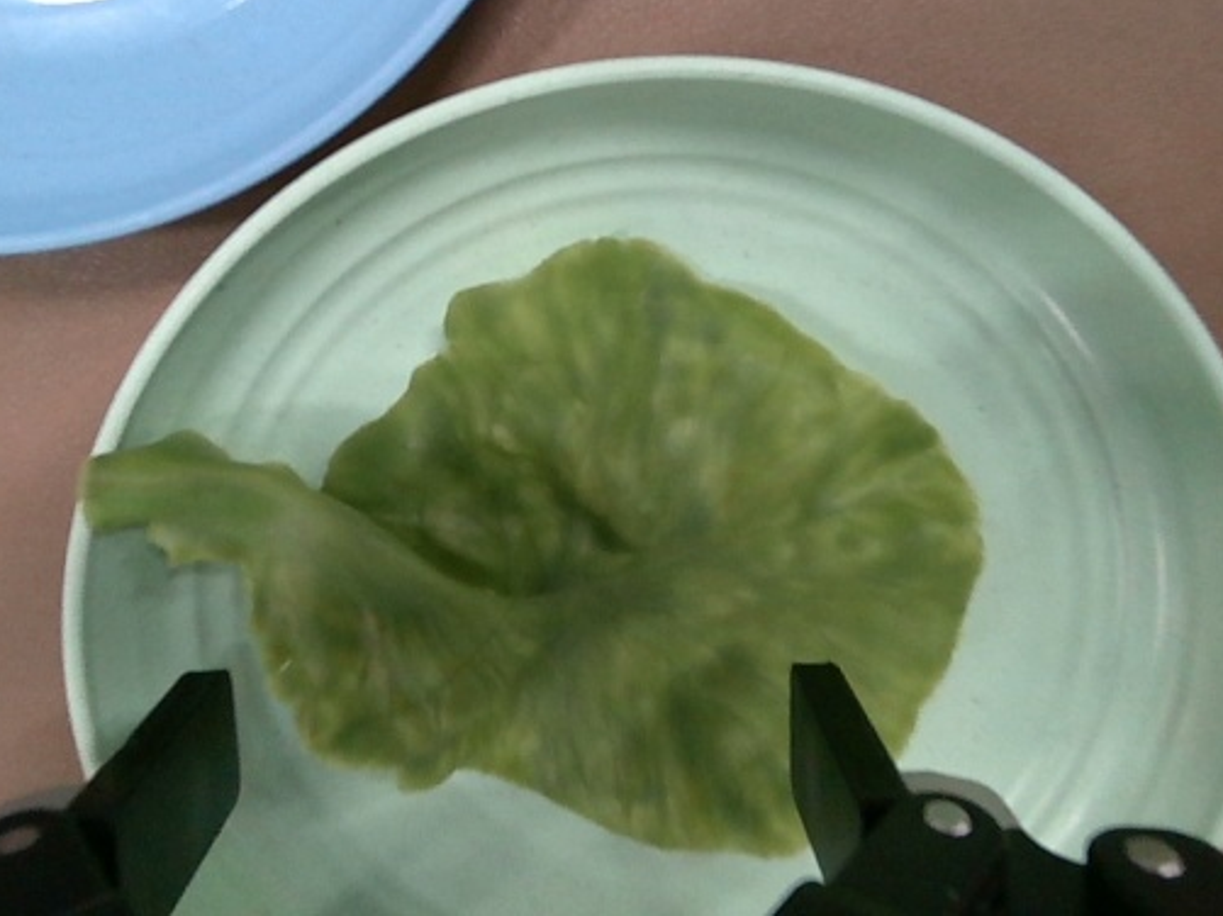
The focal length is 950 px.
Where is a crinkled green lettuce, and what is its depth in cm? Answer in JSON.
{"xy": [622, 537], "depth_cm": 16.4}
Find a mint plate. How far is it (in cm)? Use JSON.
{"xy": [1109, 356], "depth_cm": 15.2}
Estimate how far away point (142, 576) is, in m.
0.16
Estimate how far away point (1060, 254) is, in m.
0.14
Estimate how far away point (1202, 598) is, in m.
0.16
